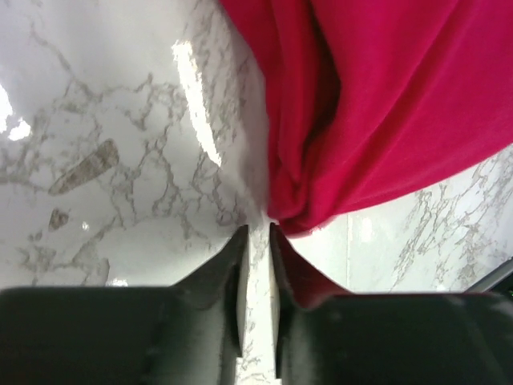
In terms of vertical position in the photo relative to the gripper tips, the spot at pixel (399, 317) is further down.
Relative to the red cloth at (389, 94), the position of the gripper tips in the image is lower.
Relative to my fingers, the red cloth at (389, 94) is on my right.
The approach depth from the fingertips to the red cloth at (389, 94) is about 1.4 centimetres.
